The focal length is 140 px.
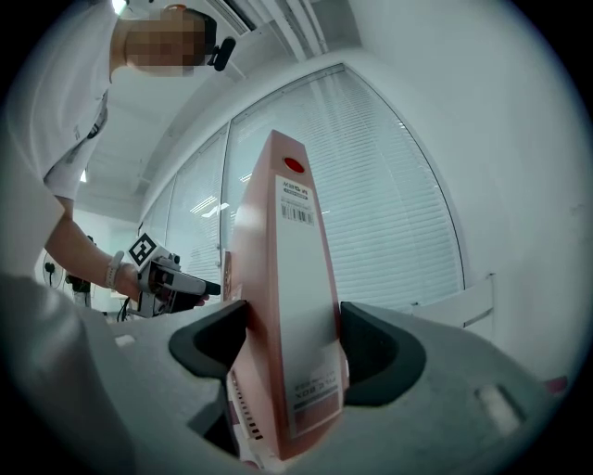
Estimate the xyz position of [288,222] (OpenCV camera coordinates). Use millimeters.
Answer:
(-4, -8, 96)

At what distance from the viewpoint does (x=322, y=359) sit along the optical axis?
6.4 centimetres

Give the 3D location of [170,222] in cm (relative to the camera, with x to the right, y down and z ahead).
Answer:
(-130.7, -12.0, 119.0)

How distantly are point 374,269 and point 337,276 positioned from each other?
0.433ft

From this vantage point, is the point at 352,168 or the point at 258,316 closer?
the point at 258,316

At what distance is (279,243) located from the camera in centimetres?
8.8

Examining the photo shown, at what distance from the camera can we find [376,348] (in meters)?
0.047

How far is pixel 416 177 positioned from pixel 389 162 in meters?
0.119

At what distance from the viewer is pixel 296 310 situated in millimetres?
71

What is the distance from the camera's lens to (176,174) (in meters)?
1.356

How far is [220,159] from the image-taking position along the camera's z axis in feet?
3.096

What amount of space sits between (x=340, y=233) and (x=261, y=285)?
0.469 m

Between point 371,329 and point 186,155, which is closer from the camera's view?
point 371,329

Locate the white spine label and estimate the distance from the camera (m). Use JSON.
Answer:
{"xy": [302, 306], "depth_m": 0.074}

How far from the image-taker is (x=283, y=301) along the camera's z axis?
0.071 m

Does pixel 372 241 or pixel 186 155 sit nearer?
pixel 372 241

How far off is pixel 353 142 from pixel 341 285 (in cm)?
60.4

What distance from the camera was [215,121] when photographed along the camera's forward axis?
1125 mm
